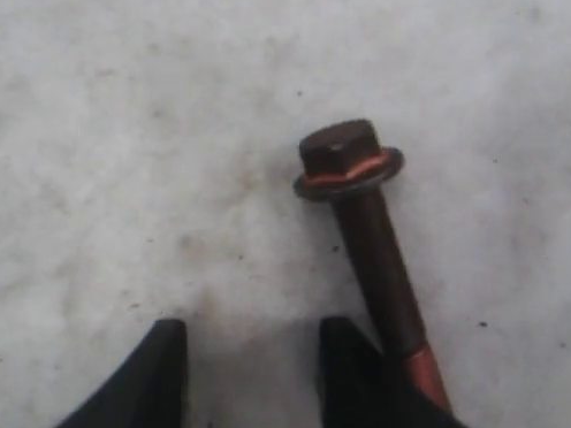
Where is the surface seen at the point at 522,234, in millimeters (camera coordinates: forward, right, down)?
(123, 50, 4)

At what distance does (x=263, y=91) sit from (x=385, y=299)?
4.8cm

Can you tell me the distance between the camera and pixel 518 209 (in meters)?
0.122

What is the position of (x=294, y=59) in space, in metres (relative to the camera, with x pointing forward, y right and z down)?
(0.111, 0.002, -0.031)

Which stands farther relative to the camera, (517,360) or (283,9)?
(517,360)

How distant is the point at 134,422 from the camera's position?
0.252ft

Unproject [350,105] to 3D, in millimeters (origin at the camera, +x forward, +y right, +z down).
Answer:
(114, 13, -22)

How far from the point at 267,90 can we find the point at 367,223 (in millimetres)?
33

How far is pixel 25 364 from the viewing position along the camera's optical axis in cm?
12.7

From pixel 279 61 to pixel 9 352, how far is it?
0.290 ft

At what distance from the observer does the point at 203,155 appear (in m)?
0.116

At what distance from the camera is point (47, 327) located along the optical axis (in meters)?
0.125

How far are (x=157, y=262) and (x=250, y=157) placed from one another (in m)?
0.031

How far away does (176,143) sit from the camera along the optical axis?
0.115 m

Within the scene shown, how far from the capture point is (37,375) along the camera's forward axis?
12.8 cm

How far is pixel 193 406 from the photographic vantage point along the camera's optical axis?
132mm

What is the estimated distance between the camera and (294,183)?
11.3 cm

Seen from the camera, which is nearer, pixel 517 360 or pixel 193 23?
pixel 193 23

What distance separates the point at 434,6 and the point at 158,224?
71 millimetres
